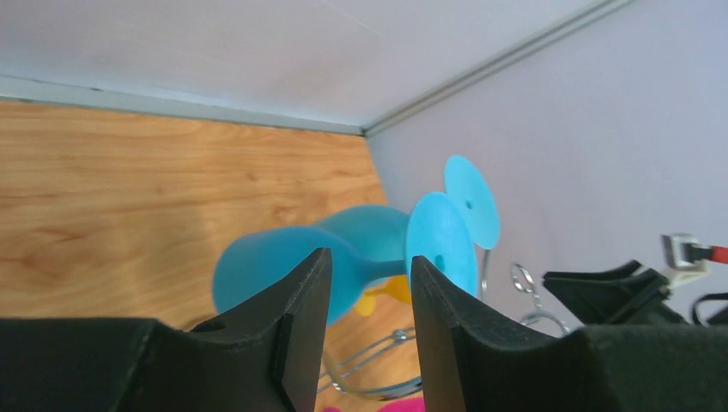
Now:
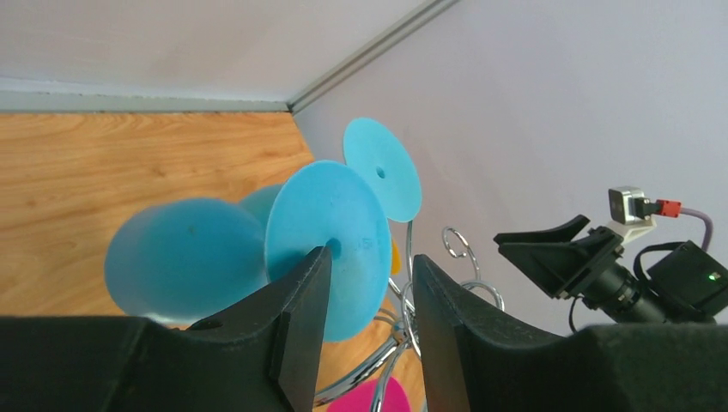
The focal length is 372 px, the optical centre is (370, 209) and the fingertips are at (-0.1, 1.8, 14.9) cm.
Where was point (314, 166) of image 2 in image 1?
[430, 196]
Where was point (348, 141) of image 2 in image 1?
[447, 174]
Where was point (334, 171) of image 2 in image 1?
[440, 199]
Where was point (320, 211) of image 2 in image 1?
[430, 232]
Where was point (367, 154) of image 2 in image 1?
[461, 187]
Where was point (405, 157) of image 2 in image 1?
[488, 193]
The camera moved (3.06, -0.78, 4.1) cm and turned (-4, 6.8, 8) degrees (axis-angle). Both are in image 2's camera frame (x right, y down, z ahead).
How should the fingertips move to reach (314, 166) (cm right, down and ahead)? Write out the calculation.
Match in image 1: (430, 196)
Lens distortion: small
Corrected for the turn = (430, 196) rotated by (4, -6.8, -8) degrees = (382, 165)
Disparity in x = 382 − 314 = 68 px
Pixels from centre = 382 − 370 = 12 px
Depth = (focal length × move right − pixels from centre × move ahead) / disparity = (372 × 3.06 − 12 × 4.1) / 68 = (1138.32 − 49.2) / 68 = 1089.12 / 68 = 16.0 cm
Right of the camera = (x − centre x) × depth / focal length = (314 − 370) × 16.0 / 372 = -2.4 cm
Down from the camera = (y − centre y) × depth / focal length = (166 − 209) × 16.0 / 372 = -1.8 cm
From the fingertips = (right, down, depth) − fingertips = (-2.4, -1.8, 16.0) − (-0.1, 1.8, 14.9) = (-2.3, -3.6, 1.1) cm
If I closed now, would that point be between the fingertips? no
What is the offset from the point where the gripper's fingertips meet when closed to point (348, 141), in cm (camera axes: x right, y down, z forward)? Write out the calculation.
Match in image 1: (447, 174)
Lens distortion: small
Corrected for the turn = (447, 174) rotated by (4, -6.8, -8) degrees = (395, 141)
Disparity in x = 395 − 348 = 47 px
Pixels from centre = 395 − 370 = 25 px
Depth = (focal length × move right − pixels from centre × move ahead) / disparity = (372 × 3.06 − 25 × 4.1) / 47 = (1138.32 − 102.5) / 47 = 1035.82 / 47 = 22.0 cm
Right of the camera = (x − centre x) × depth / focal length = (348 − 370) × 22.0 / 372 = -1.3 cm
Down from the camera = (y − centre y) × depth / focal length = (141 − 209) × 22.0 / 372 = -4.0 cm
From the fingertips = (right, down, depth) − fingertips = (-1.3, -4.0, 22.0) − (-0.1, 1.8, 14.9) = (-1.2, -5.8, 7.1) cm
If I closed now, would that point be between the fingertips? no
